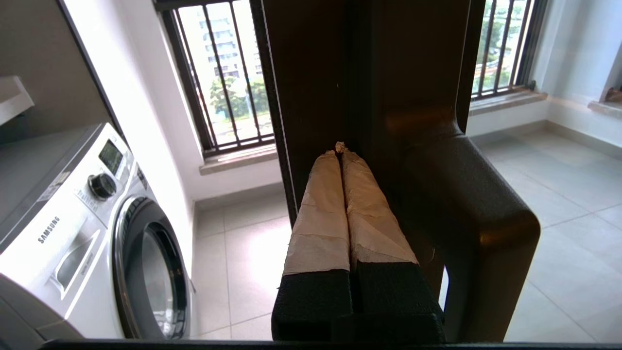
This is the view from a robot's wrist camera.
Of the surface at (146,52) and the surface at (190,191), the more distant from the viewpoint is the surface at (190,191).
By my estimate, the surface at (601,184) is one hundred sixty-four centimetres from the camera.
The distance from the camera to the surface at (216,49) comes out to one hundred sixty-two centimetres.
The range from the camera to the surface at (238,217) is one hundred seventy-seven centimetres.
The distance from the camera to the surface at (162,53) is one hundred forty-eight centimetres.
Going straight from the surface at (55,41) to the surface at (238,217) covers one hundred fifteen centimetres.
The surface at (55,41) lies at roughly eighty centimetres from the camera.
